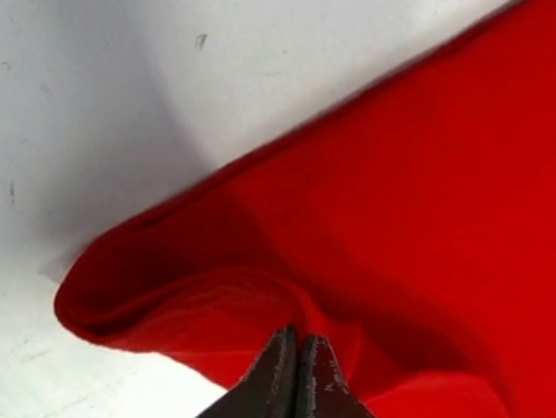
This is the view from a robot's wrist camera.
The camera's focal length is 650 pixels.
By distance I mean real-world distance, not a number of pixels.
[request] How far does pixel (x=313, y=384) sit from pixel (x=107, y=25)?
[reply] 8.1 cm
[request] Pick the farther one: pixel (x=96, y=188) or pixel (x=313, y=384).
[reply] pixel (x=96, y=188)
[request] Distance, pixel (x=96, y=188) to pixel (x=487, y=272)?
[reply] 17.6 cm
